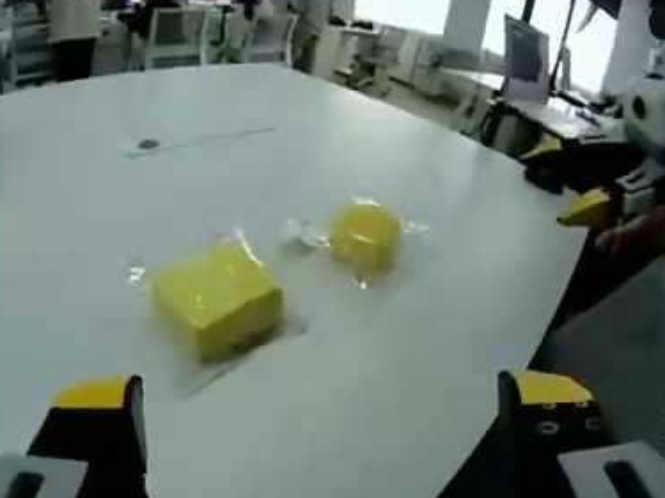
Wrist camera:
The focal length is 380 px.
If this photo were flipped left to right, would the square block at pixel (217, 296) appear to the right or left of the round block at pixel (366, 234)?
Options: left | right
right
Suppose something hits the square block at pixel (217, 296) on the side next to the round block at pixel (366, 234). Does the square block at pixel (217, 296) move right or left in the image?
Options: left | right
left
